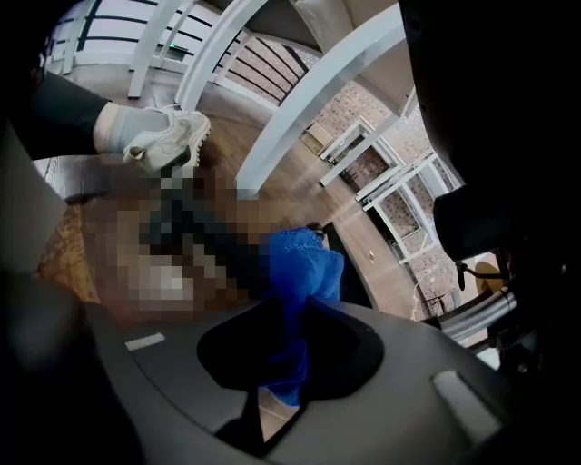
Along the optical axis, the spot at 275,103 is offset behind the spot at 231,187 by 154 cm.
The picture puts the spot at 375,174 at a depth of 188 cm.
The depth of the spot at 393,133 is 154 cm.
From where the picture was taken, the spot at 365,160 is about 187 cm away.
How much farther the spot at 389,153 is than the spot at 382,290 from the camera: 64 cm.
